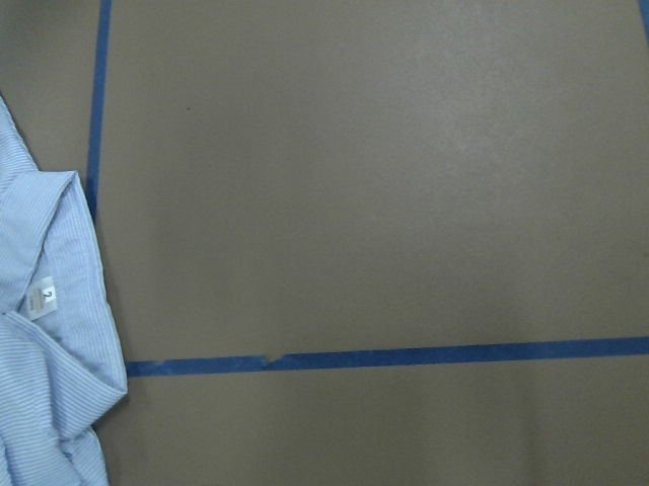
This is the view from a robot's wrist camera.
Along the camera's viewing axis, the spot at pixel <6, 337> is 0.317 meters out.
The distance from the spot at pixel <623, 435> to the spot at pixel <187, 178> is 0.312 meters.
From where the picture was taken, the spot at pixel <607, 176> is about 0.290 meters away.
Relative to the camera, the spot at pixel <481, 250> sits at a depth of 0.290 meters.
